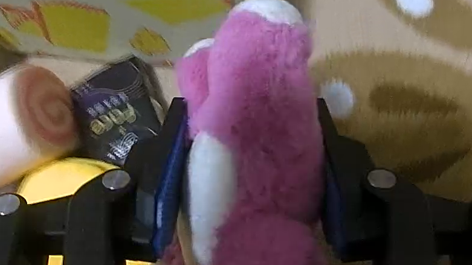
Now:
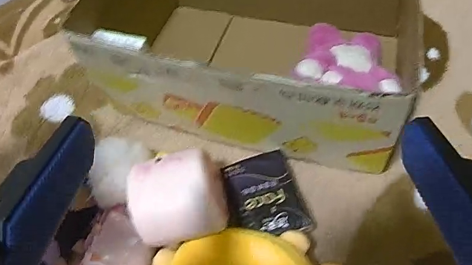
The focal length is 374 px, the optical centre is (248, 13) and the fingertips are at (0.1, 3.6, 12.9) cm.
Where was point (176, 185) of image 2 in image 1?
out of view
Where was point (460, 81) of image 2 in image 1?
out of view
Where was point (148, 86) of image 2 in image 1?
out of view
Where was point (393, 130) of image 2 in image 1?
out of view
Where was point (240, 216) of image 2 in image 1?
[86, 143]
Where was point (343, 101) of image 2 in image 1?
out of view
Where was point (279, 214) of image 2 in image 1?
[126, 135]
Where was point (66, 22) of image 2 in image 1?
out of view
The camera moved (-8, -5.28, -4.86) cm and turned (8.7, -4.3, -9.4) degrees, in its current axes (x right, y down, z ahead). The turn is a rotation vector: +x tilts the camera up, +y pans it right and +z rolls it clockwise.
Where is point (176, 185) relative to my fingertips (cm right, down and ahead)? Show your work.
Same point in image 1: out of view, so can't triangulate
Depth by eye ≈ 19.5 cm
Right of the camera ≈ -4.1 cm
Down from the camera ≈ 9.8 cm
Offset = (right, down, depth) − fingertips = (-4.1, 9.8, 19.5) − (0.1, 3.6, 12.9) = (-4.2, 6.2, 6.6) cm
Between the fingers? no
